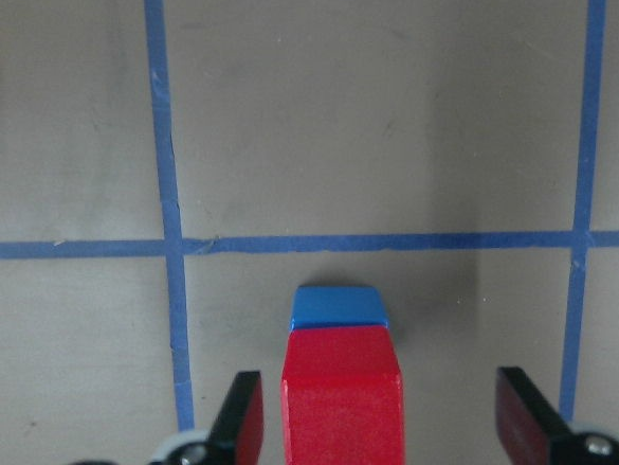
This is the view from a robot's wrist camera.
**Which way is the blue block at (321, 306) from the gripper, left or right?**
left

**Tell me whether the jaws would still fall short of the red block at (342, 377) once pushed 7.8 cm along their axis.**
nope

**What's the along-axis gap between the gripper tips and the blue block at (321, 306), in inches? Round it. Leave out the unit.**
4

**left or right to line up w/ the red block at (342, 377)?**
left

